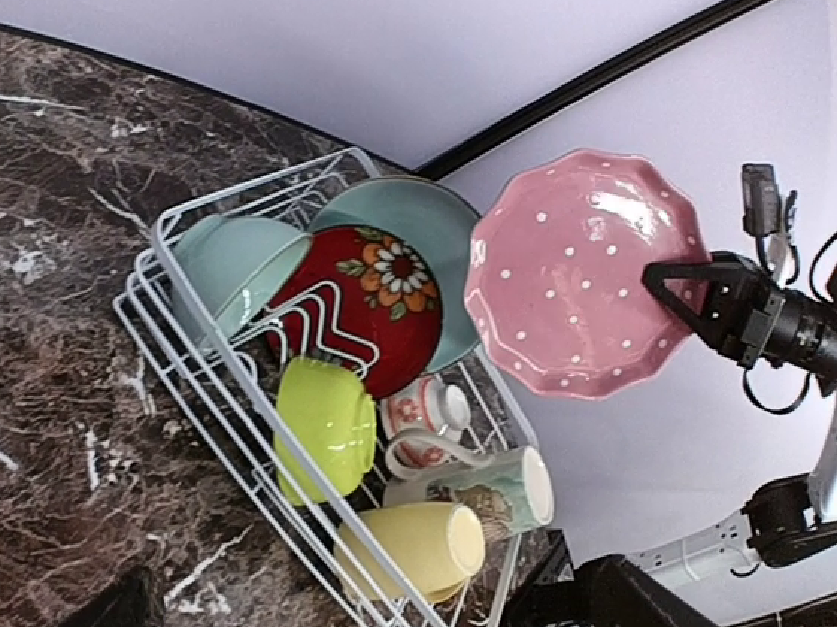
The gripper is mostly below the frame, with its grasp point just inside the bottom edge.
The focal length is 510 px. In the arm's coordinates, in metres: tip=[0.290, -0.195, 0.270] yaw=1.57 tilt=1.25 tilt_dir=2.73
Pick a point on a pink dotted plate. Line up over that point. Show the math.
Pink dotted plate: at (564, 312)
Where the gripper would land: (37, 592)
Error right in the picture ≈ 0.238 m
Error up in the picture ≈ 0.214 m
Picture right, in the arm's axes = (cos(yaw), sin(yaw)) = (cos(1.57), sin(1.57)) = (0.001, 1.000)
Picture up, in the arm's axes = (-sin(yaw), cos(yaw)) = (-1.000, 0.001)
Move = error right × picture right + error up × picture up = 0.238 × (0.001, 1.000) + 0.214 × (-1.000, 0.001) = (-0.214, 0.238) m
Goal = tip + move = (0.290, -0.195) + (-0.214, 0.238) = (0.076, 0.043) m
Length of the move = √((-0.214)² + 0.238²) = 0.320 m
Already lined up (within 0.02 m)? 0.320 ≥ 0.02, so no
